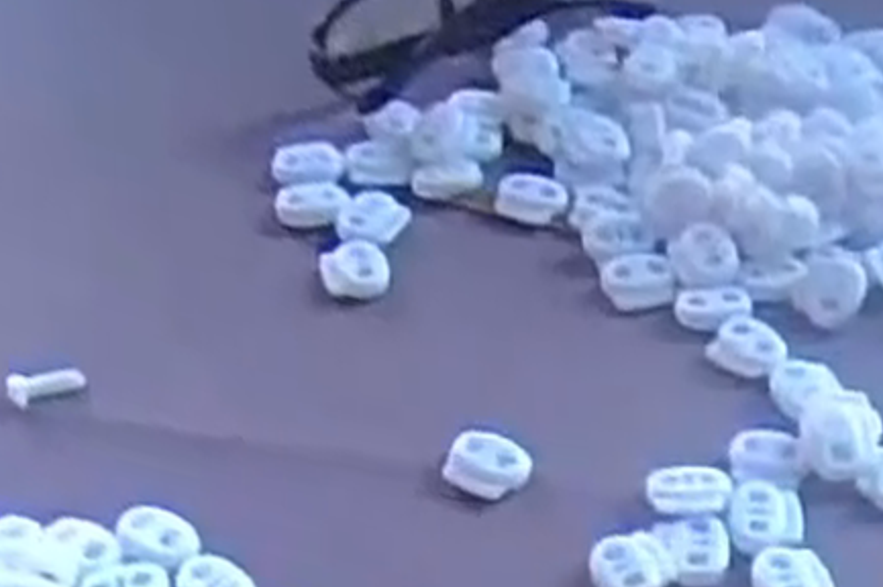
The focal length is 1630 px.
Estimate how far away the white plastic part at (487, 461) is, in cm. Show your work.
Opposite edges: (447, 451), (529, 482)
Actual size ≈ 2.3 cm
Size in pixels = √((529 - 447)² + (482 - 451)²) = 88 px
Depth = focal length × actual size / size in pixels = 1630 × 2.3 / 88 = 42.6 cm
